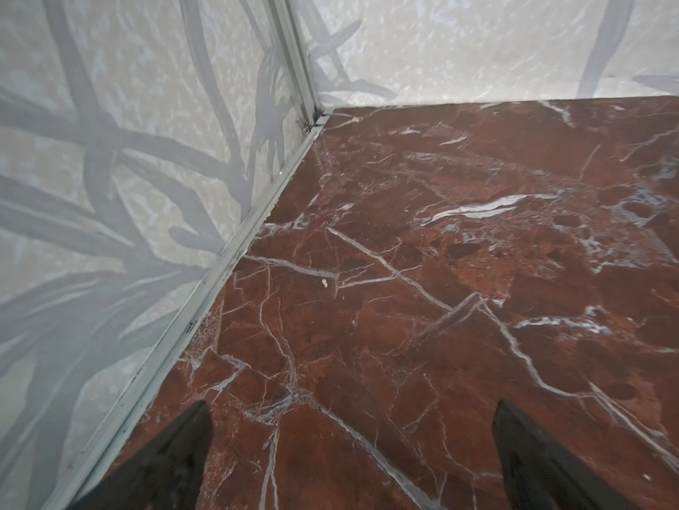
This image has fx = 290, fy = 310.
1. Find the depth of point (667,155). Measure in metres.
Around 0.248 m
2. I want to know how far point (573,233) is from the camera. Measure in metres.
Around 0.224 m
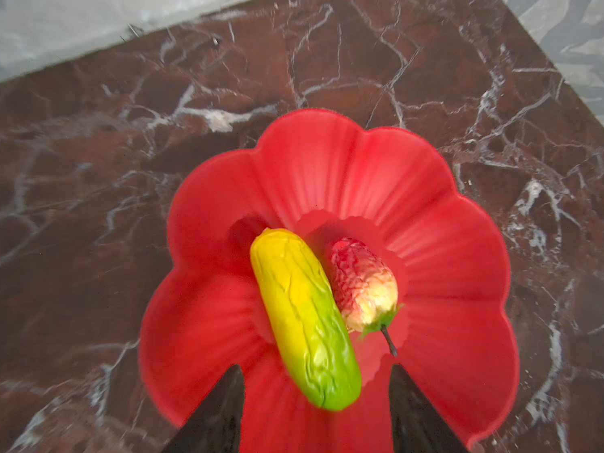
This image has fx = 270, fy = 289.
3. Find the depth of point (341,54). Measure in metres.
Around 0.290 m
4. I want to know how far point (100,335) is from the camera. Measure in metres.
Around 0.193 m
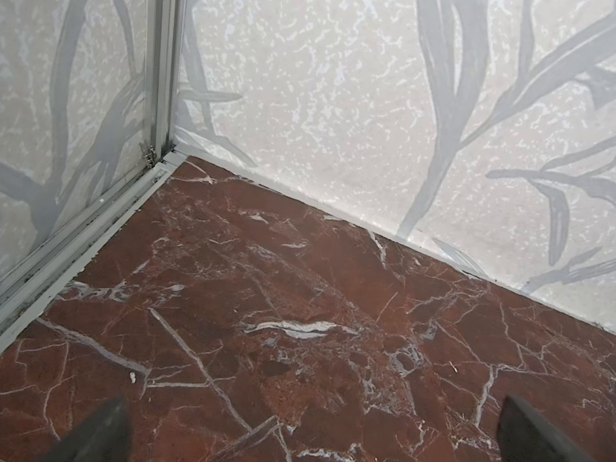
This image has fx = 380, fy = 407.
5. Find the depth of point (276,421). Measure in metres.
Around 0.339 m
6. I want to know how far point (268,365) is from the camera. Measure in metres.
Around 0.369 m
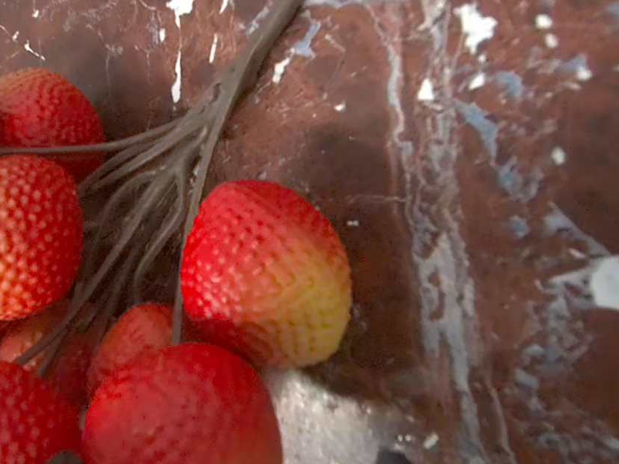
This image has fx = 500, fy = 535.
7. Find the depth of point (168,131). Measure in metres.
Around 0.135 m
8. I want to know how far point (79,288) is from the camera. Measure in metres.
Around 0.129 m
